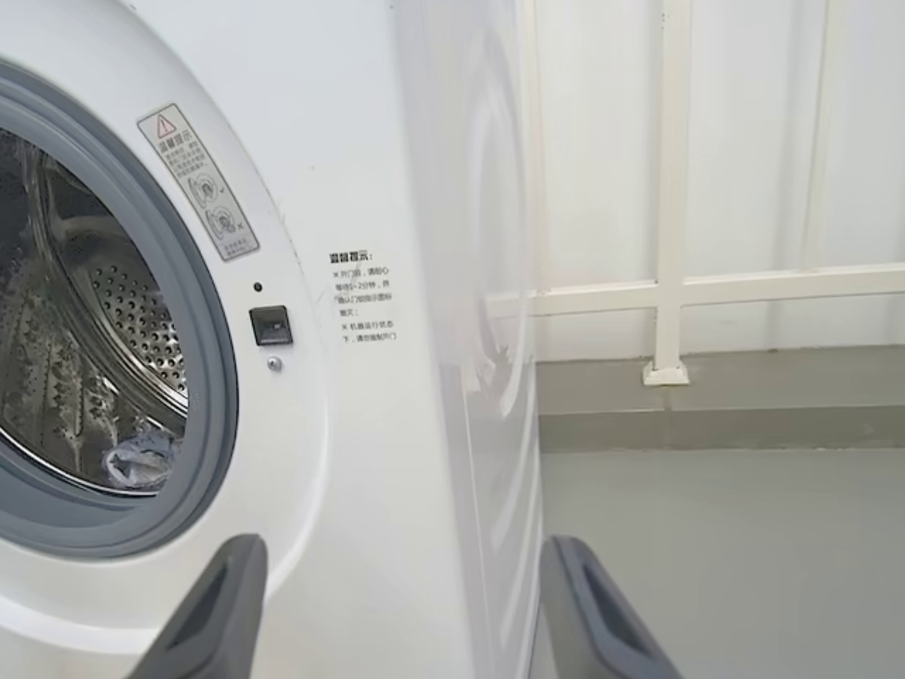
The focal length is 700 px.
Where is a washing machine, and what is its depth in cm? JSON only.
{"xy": [64, 251], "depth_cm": 81.2}
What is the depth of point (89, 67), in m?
0.35
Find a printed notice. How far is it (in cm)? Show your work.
Pixel: (164, 128)
Edge pixels: (156, 112), (246, 253)
Span in pixels = sqrt((246 - 156)^2 + (253 - 112)^2) = 167 px
Physical span: about 8.2 cm
Depth = focal length * physical span / span in pixels = 700 * 8.2 / 167 = 34.4 cm
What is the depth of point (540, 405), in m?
1.15
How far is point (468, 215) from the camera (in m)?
0.42
